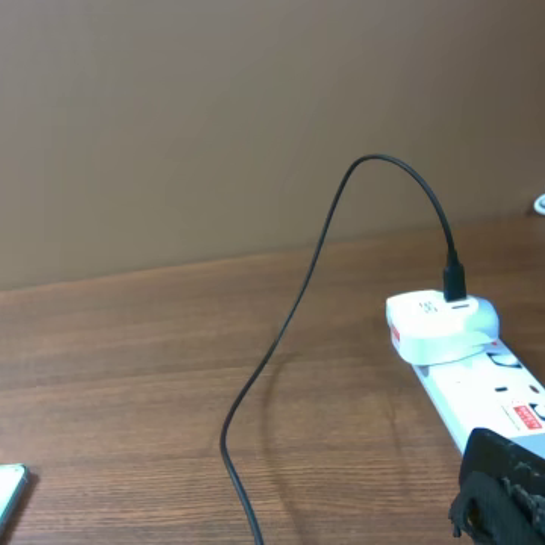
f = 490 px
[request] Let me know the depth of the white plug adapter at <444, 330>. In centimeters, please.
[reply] 32.8 centimeters
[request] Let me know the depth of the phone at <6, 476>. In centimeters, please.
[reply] 34.7 centimeters
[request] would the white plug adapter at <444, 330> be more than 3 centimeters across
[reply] Yep
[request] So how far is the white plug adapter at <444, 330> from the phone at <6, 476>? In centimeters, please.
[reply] 32.1 centimeters
